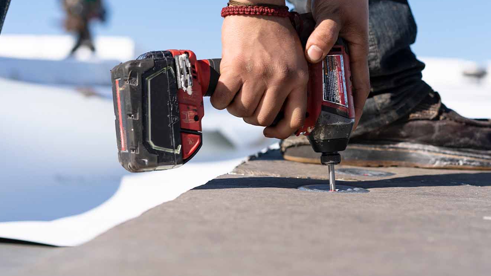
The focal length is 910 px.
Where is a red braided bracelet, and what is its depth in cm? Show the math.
Position in the image: (255, 10)
Edges: (221, 9), (288, 11)
Apparent size = √((288 − 221)² + (11 − 9)²) = 67 px
Real size ≈ 6.5 cm
Distance from the camera = focal length × real size / apparent size = 910 × 6.5 / 67 = 88.3 cm
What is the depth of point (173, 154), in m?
0.874
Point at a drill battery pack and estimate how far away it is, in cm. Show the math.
Position in the image: (161, 107)
Edges: (140, 170), (180, 51)
Apparent size = √((180 − 140)² + (170 − 51)²) = 126 px
Real size ≈ 12.0 cm
Distance from the camera = focal length × real size / apparent size = 910 × 12.0 / 126 = 86.7 cm
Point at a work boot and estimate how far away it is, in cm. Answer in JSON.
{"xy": [421, 143], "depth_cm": 119.3}
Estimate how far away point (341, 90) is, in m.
0.945
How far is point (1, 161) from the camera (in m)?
1.227
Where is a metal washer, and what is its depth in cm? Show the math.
Position in the image: (328, 190)
Edges: (297, 187), (368, 191)
Apparent size = √((368 − 297)² + (191 − 187)²) = 71 px
Real size ≈ 7.3 cm
Distance from the camera = focal length × real size / apparent size = 910 × 7.3 / 71 = 93.6 cm
